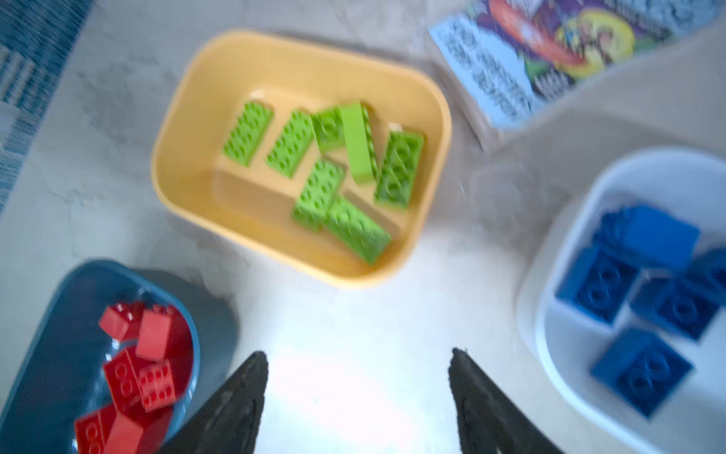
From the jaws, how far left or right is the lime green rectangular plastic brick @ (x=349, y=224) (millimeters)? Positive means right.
-11

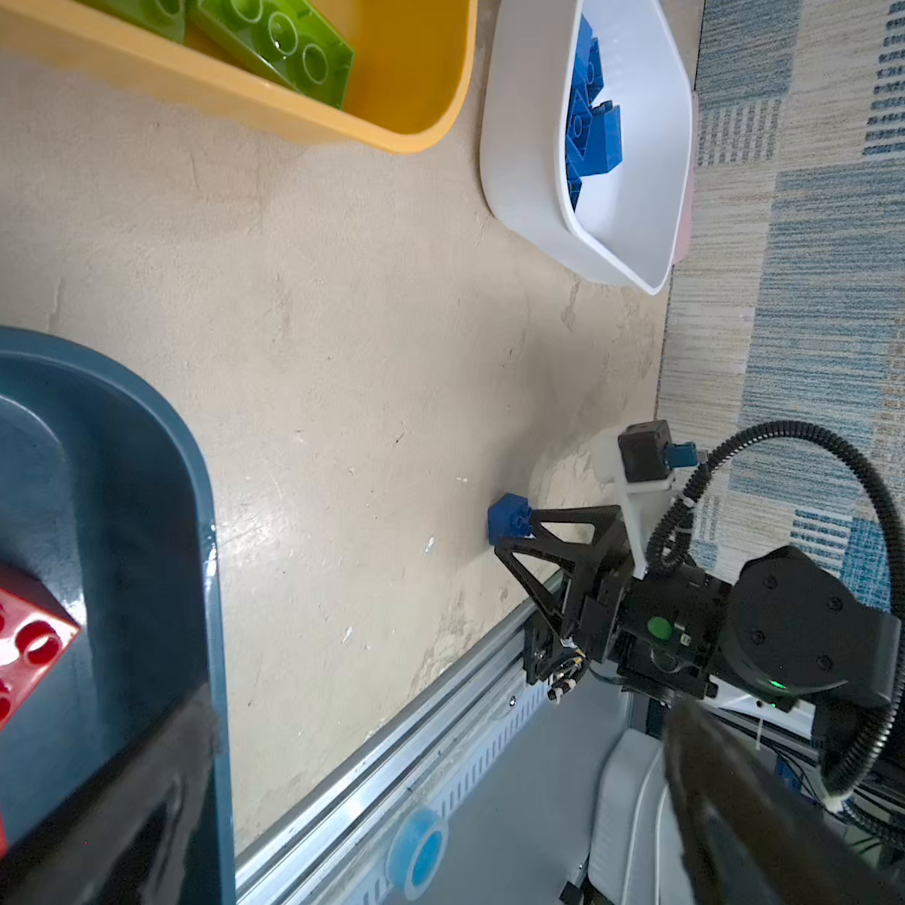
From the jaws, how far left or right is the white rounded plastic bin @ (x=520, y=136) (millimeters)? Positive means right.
+43

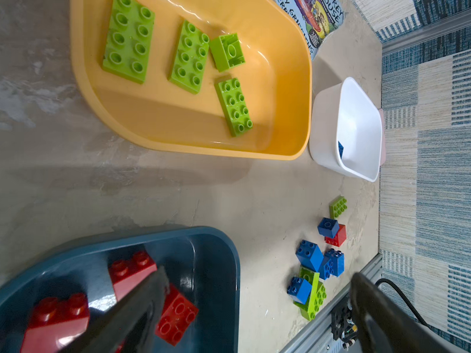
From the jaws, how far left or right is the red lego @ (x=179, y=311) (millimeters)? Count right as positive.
-72

